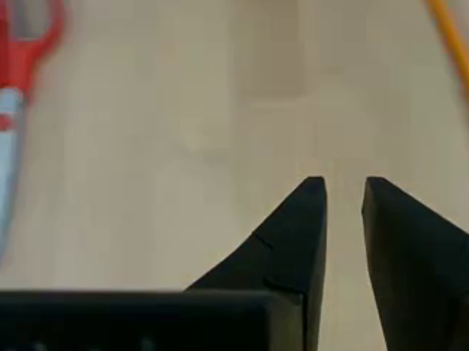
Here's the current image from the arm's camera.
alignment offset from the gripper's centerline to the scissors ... left 19 centimeters, up 0 centimeters
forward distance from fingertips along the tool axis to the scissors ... 18 centimeters
